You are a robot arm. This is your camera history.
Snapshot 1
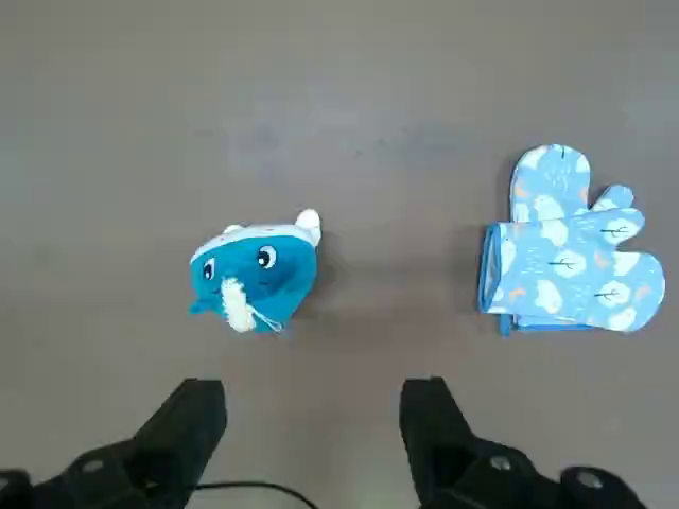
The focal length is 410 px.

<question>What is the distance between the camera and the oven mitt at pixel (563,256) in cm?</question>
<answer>It's roughly 55.2 cm from the lens.</answer>
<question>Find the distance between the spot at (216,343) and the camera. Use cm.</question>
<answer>60.9 cm or so.</answer>
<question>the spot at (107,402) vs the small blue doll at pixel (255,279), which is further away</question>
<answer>The spot at (107,402) is further.</answer>
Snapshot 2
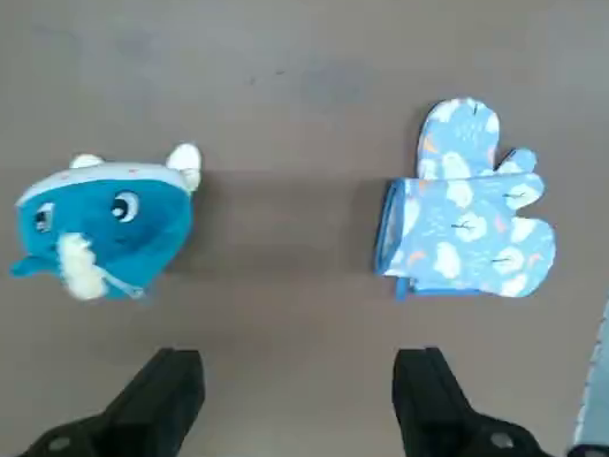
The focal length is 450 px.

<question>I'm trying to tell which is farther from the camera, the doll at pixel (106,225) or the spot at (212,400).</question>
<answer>Probably the spot at (212,400).</answer>
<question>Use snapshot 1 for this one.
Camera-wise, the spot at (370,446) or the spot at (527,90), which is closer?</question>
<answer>Pretty sure it's the spot at (527,90).</answer>
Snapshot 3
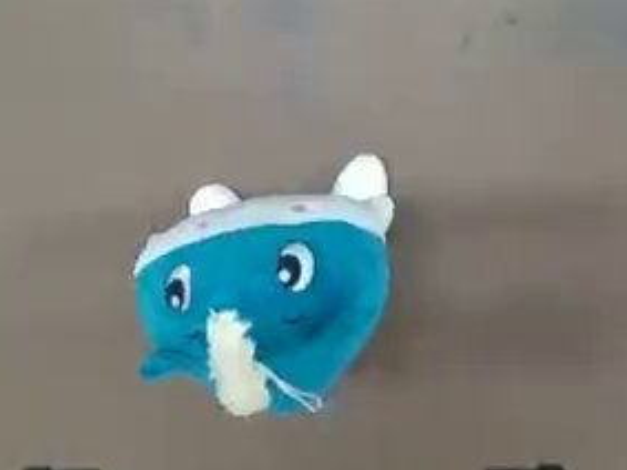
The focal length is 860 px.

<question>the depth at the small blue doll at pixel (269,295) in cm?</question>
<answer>Around 42.1 cm.</answer>
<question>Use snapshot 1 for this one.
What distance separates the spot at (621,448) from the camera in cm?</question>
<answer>It's about 64.8 cm away.</answer>
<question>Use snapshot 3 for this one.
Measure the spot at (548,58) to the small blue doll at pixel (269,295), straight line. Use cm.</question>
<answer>The distance is about 27.5 cm.</answer>
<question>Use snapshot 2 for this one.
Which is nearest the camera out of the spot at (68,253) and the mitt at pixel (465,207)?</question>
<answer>The nearer one is the spot at (68,253).</answer>
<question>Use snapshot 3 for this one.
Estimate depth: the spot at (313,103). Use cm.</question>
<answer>Somewhere near 58.4 cm.</answer>
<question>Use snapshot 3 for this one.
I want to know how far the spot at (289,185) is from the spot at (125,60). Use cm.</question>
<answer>The distance is about 14.0 cm.</answer>
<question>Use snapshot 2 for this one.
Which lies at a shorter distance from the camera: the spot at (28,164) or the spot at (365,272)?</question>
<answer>The spot at (28,164) is closer to the camera.</answer>
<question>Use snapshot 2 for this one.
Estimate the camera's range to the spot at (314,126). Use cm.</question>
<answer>That's 53.6 cm.</answer>
